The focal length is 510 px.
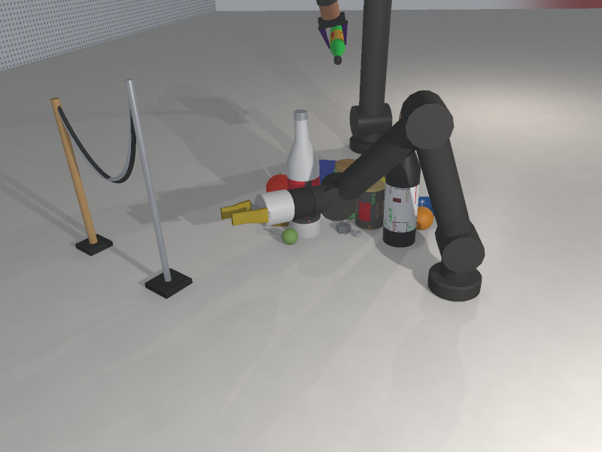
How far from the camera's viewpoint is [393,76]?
2680 millimetres

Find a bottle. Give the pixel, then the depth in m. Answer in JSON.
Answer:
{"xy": [303, 172], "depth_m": 1.157}

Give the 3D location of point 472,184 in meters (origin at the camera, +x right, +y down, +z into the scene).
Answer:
(0.492, -0.117, 1.470)

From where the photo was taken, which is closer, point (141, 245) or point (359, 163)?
point (359, 163)

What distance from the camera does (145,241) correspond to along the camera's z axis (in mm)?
1258

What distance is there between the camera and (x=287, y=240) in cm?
119.5

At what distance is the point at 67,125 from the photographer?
3.528 feet

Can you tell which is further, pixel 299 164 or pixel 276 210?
pixel 299 164

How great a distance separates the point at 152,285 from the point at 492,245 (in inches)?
29.88

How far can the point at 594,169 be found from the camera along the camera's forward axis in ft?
5.016

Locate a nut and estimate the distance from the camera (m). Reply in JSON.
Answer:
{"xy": [343, 227], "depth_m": 1.243}

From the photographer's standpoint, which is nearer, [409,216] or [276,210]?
[276,210]

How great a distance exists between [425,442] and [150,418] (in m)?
0.409

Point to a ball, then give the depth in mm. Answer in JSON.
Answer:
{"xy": [290, 236], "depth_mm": 1192}

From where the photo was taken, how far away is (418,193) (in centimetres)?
113.9

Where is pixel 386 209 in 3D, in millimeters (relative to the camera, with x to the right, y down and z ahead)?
(194, -37, 1165)

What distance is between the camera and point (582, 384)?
0.806 m

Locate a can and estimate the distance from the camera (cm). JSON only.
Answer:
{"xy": [371, 207], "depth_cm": 122.8}

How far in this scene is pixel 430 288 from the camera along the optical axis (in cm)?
102.7

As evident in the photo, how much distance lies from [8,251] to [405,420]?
3.312 ft

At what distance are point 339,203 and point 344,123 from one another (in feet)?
3.338
